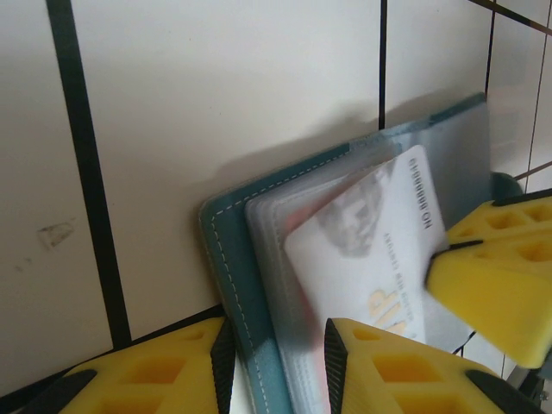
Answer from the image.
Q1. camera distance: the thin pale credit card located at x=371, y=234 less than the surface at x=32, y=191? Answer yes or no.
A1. no

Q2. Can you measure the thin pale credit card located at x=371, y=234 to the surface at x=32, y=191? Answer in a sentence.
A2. The distance of the thin pale credit card located at x=371, y=234 from the surface at x=32, y=191 is about 8.2 centimetres.

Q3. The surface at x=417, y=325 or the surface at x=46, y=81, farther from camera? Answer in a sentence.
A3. Between the surface at x=417, y=325 and the surface at x=46, y=81, the greater distance from the camera belongs to the surface at x=417, y=325.

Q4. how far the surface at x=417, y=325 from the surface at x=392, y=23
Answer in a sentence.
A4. The distance from the surface at x=417, y=325 to the surface at x=392, y=23 is 11.0 centimetres.

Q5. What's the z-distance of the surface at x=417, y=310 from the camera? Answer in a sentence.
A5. The camera sees the surface at x=417, y=310 at a depth of 12.2 centimetres.

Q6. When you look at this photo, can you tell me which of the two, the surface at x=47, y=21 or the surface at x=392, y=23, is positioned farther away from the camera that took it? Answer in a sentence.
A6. Comparing how far the surface at x=47, y=21 and the surface at x=392, y=23 are from the camera, the farther is the surface at x=392, y=23.

